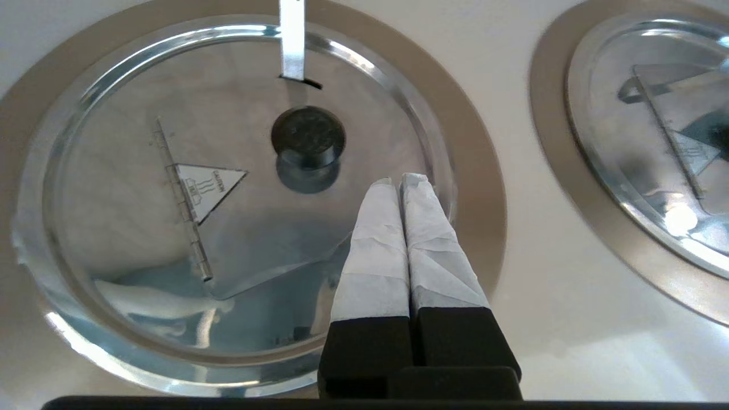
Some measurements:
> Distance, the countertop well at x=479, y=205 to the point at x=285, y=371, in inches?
6.1 inches
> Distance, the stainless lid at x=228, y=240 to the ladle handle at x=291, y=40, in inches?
5.5 inches
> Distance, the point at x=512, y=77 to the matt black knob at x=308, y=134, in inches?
7.0 inches
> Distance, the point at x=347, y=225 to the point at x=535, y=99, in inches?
7.1 inches
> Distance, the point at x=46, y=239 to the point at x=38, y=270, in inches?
0.7 inches
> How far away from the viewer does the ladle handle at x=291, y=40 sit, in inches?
9.8 inches
